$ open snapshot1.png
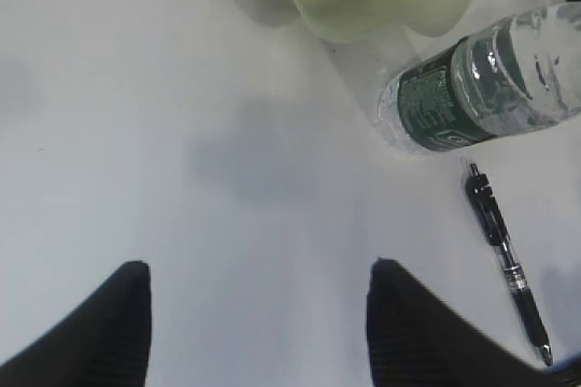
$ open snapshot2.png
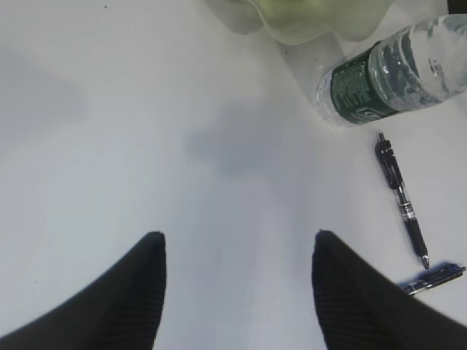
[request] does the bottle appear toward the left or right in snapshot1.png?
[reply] Right.
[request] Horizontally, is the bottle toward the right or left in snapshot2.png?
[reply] Right.
